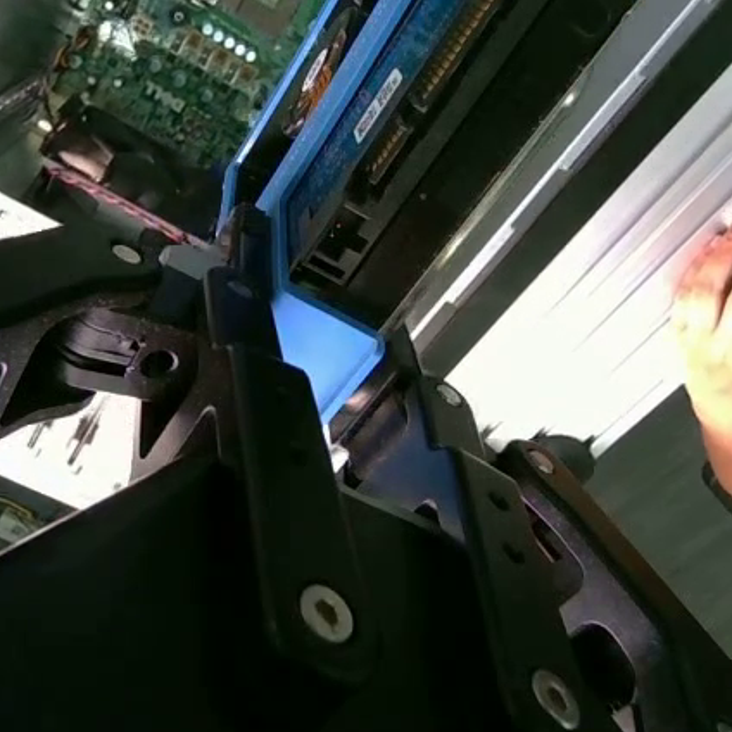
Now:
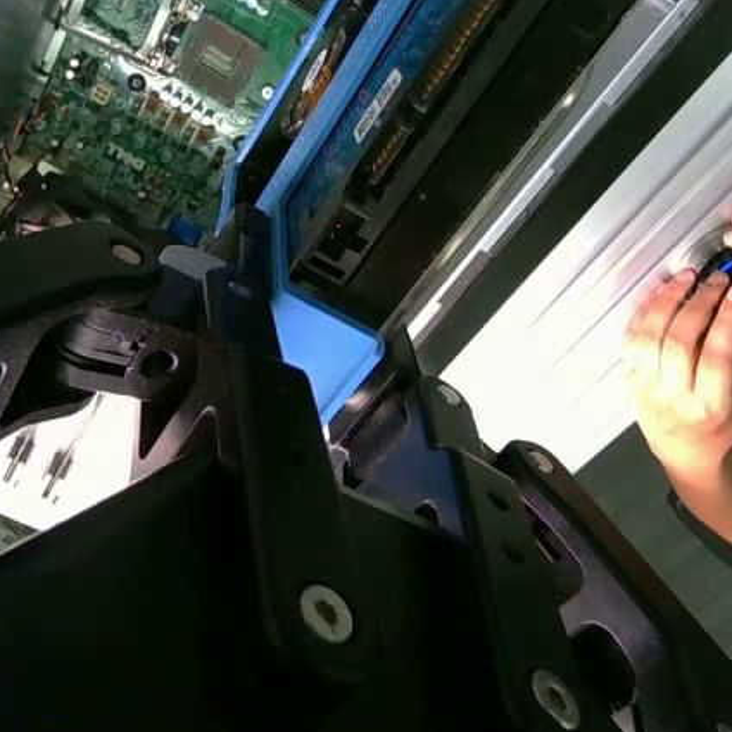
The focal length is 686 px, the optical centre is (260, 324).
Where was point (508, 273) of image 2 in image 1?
[589, 192]
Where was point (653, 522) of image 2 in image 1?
[670, 511]
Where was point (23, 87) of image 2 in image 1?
[58, 23]
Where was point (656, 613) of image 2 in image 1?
on the gripper
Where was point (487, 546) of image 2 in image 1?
on the gripper
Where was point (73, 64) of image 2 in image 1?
out of view
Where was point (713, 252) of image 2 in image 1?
out of view
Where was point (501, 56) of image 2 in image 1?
moved
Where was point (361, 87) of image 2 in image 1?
on the gripper
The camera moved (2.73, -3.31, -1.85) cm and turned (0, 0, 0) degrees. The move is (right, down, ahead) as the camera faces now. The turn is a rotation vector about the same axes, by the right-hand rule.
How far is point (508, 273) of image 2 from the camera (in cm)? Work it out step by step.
In image 1: (589, 192)
Lens distortion: small
Without the rotation = (589, 192) rotated by (0, 0, 0) degrees = (589, 192)
Shift in x = 589 - 508 = 81 px
Pixels from centre = 589 - 260 = 329 px
Depth = (focal length * move right - pixels from centre * move ahead) / shift = (686 * 2.73 - 329 * (-1.85)) / 81 = (1872.78 - (-608.65)) / 81 = 2481.43 / 81 = 30.6 cm
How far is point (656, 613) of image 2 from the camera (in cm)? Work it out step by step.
In image 1: it moves with the camera, so can't triangulate
Depth by eye: about 9.4 cm
